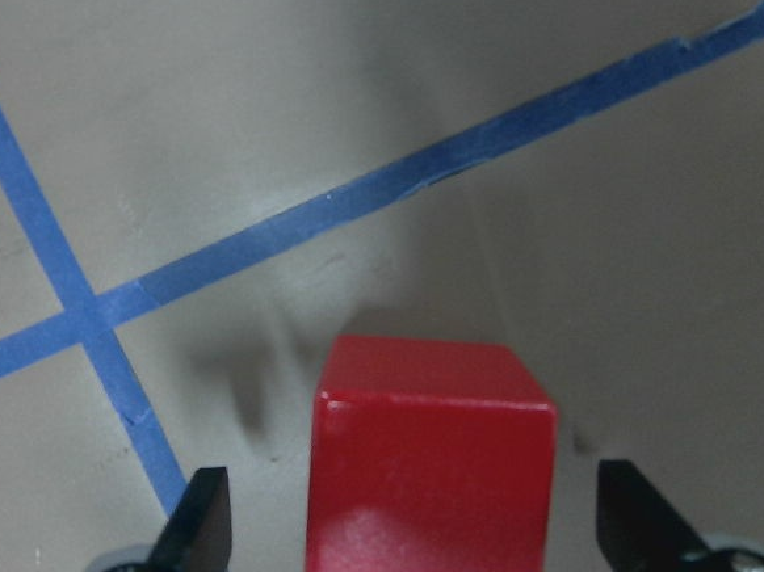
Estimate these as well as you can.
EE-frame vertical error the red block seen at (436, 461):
Up 2.1 cm
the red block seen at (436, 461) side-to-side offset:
Right 0.3 cm
